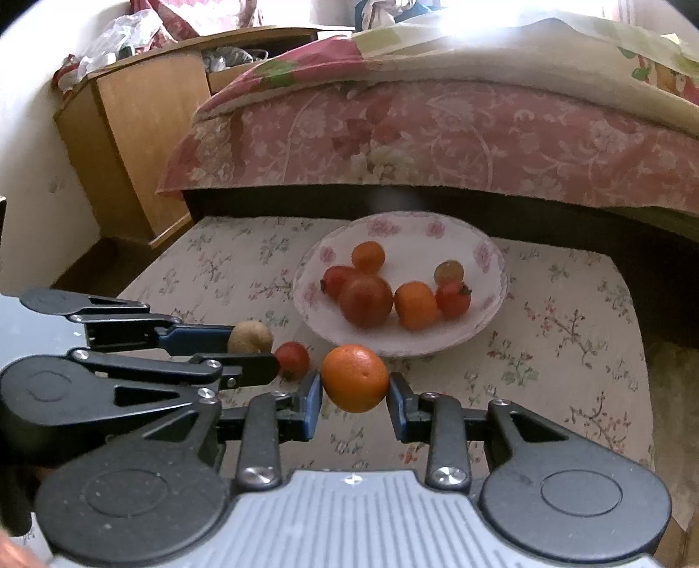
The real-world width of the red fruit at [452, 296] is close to 0.028 m.
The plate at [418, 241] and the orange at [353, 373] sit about 0.221 m from each other.
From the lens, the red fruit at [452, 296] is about 0.235 m away.
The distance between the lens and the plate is 0.323 m.
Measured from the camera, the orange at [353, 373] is 0.134 m away.
